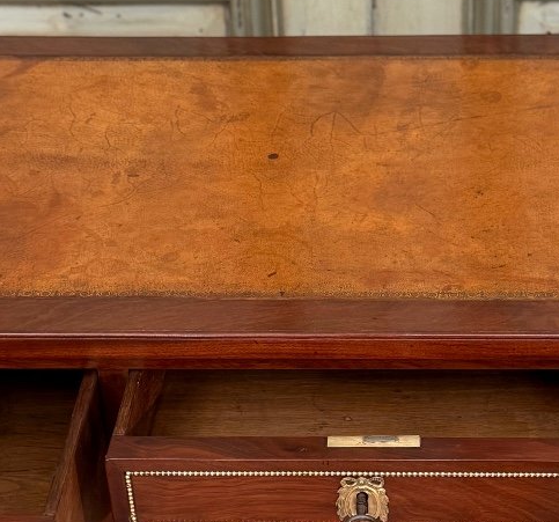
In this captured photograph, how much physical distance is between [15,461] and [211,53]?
493 mm

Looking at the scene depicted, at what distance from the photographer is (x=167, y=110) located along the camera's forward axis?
1500mm

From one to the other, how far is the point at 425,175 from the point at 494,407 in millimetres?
225

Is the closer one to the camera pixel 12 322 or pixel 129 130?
pixel 12 322

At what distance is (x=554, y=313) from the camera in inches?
46.3

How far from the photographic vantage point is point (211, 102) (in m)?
1.51

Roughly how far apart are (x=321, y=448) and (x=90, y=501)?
0.22 m

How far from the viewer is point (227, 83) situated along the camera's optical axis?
154 cm

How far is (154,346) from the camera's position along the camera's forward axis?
119 cm

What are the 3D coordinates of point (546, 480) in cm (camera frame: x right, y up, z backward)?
(21, -17, -114)

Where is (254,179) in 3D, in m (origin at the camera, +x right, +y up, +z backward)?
(-0.02, 0.07, -1.38)

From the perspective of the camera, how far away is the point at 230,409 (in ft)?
4.37

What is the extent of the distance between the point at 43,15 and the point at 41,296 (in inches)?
28.8

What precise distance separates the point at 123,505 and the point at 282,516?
0.13m

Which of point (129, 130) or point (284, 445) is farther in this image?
point (129, 130)

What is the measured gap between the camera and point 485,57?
156cm

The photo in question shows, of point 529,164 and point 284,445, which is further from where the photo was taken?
point 529,164

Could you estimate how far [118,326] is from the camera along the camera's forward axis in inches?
47.0

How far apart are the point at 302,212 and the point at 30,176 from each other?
265 millimetres

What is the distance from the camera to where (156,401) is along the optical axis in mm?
1316

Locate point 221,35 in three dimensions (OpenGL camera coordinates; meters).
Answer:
(-0.07, 0.27, -1.85)
